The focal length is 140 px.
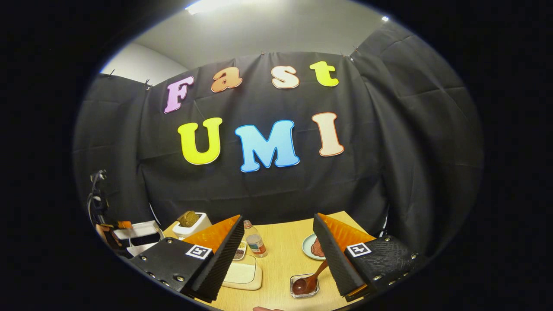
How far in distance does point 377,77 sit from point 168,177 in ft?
5.391

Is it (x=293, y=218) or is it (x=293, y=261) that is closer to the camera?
(x=293, y=261)

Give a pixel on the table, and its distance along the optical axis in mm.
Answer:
(285, 242), 528 mm

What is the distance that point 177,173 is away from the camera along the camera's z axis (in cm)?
73.0

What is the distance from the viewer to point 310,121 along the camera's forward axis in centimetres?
78.8

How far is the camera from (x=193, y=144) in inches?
29.14

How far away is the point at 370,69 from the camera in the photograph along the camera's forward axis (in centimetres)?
64.1

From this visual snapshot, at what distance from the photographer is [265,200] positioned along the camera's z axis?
77.9 cm

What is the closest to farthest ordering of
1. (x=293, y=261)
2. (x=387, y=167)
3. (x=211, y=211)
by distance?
(x=293, y=261) < (x=387, y=167) < (x=211, y=211)

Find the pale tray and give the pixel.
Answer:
(244, 274)

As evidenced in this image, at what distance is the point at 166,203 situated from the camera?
0.694 metres

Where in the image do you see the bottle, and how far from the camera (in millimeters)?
(255, 242), 415 millimeters

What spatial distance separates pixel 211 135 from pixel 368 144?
0.985m

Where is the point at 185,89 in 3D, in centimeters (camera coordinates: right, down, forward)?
(-67.4, -57.2, 72.9)

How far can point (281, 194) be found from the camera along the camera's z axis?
2.563ft

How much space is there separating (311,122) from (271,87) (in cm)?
36.0

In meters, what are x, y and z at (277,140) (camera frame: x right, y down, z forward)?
(-0.006, -0.118, 0.782)

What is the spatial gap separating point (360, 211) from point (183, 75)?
5.684 feet

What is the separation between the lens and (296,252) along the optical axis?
1.467 feet

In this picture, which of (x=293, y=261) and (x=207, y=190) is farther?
(x=207, y=190)

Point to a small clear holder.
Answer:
(304, 288)
